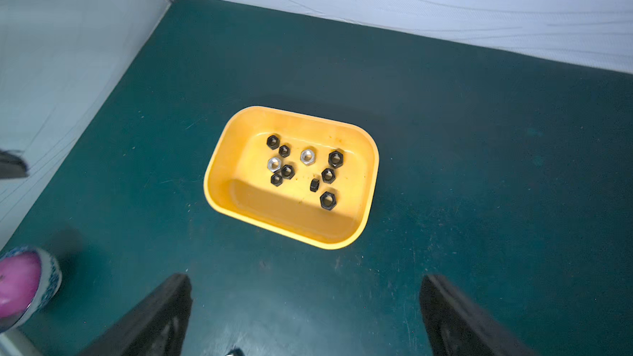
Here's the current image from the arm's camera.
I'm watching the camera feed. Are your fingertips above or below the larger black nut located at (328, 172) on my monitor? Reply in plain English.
In the camera image, the fingertips are below the larger black nut located at (328, 172).
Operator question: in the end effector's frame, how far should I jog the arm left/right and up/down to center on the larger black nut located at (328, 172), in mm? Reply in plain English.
To center the larger black nut located at (328, 172) on the tool axis, the gripper moves 42 millimeters to the right and 118 millimeters down.
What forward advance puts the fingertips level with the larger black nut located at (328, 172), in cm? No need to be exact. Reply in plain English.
The forward offset of the larger black nut located at (328, 172) from the gripper's fingertips along the gripper's axis is 28 centimeters.
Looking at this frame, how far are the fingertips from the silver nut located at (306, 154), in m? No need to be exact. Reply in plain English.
The gap between the jaw tips and the silver nut located at (306, 154) is about 0.33 meters.
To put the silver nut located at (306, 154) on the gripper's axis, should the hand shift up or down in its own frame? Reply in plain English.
To aim directly at the silver nut located at (306, 154), the end effector must shift, in its own frame, down.
